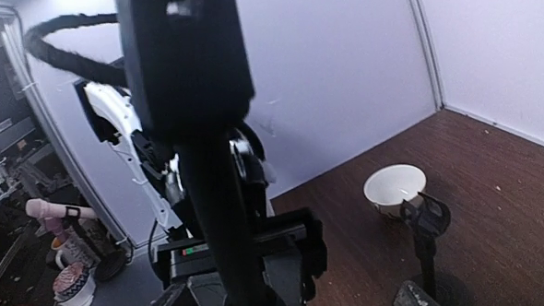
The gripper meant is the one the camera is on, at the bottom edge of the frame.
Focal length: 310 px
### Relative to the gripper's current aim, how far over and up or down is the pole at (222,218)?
The move is 0.015 metres left and 0.045 metres up.

